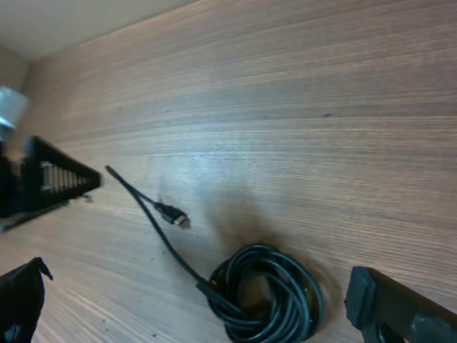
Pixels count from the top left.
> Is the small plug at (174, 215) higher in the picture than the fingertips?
Yes
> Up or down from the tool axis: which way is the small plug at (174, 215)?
Down
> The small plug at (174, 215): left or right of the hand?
Left
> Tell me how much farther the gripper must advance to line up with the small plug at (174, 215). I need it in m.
0.29 metres
